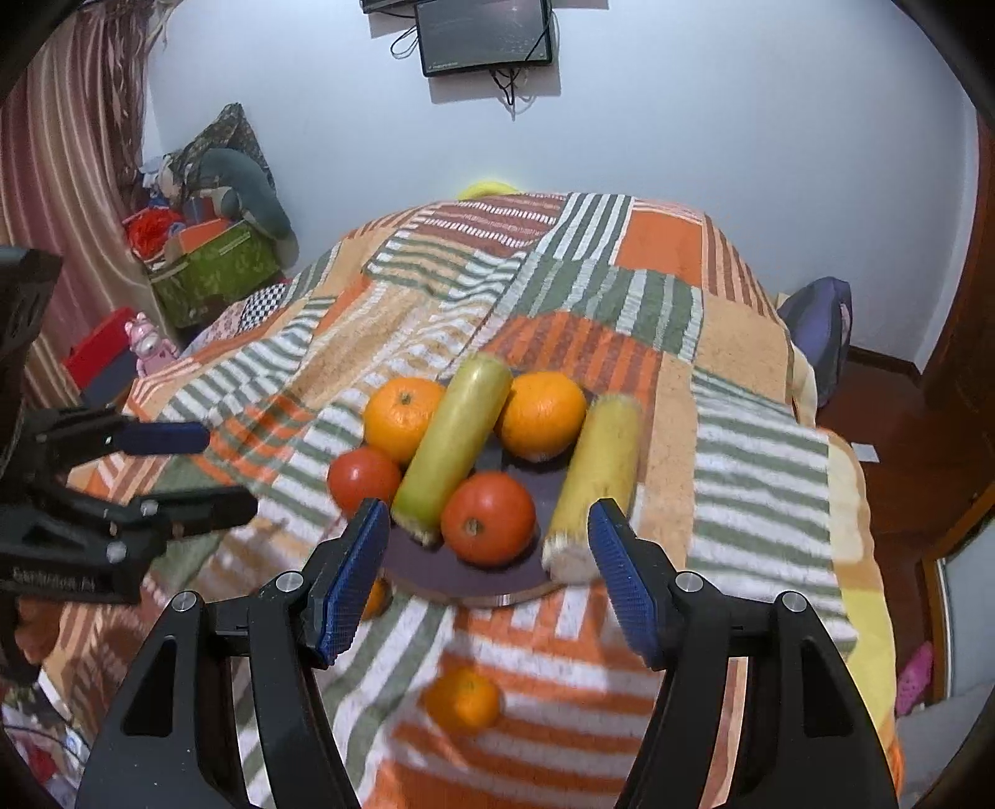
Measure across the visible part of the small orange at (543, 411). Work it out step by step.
True size ≈ 6.0 cm
Opposite edges: (526, 459), (559, 372)
Apparent size = √((559 − 526)² + (459 − 372)²) = 93 px
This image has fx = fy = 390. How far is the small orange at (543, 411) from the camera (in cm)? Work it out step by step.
Depth = focal length × true size / apparent size = 390 × 6.0 / 93 = 25.2 cm
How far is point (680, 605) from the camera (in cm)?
6.7
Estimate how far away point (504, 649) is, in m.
0.169
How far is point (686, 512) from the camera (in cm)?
20.5
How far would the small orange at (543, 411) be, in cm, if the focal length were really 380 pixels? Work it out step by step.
Depth = focal length × true size / apparent size = 380 × 6.0 / 93 = 24.5 cm
